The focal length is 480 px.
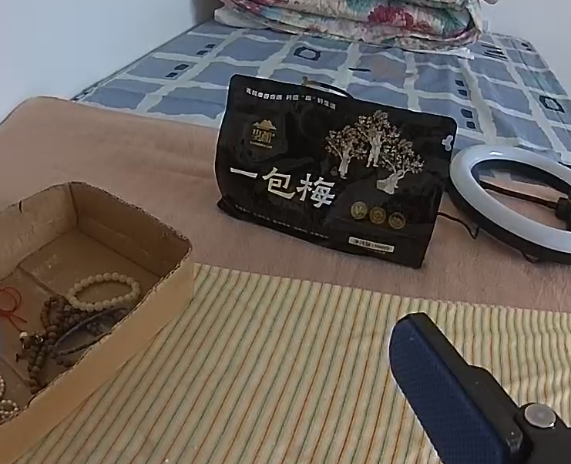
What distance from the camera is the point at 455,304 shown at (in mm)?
429

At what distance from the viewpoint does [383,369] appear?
1.217 ft

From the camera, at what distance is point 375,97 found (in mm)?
853

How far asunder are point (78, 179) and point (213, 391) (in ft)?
1.113

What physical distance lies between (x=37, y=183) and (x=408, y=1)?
95.2 cm

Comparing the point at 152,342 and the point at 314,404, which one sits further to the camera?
the point at 152,342

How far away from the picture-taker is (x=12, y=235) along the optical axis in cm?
39.2

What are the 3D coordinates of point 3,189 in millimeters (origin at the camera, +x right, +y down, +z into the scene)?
(-342, -45, 505)

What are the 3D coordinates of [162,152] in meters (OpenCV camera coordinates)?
(-0.161, -0.104, 0.604)

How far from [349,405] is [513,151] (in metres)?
0.497

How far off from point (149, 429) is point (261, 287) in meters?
0.168

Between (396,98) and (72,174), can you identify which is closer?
(72,174)

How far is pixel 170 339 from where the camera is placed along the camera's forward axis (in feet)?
1.241

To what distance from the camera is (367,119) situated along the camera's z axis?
43.1cm

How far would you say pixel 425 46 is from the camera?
109.8cm

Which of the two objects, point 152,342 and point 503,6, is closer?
point 152,342

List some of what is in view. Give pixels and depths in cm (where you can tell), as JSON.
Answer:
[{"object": "black snack bag", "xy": [333, 180], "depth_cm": 46.7}, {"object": "ring light", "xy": [533, 203]}]

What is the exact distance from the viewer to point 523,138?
0.776 metres
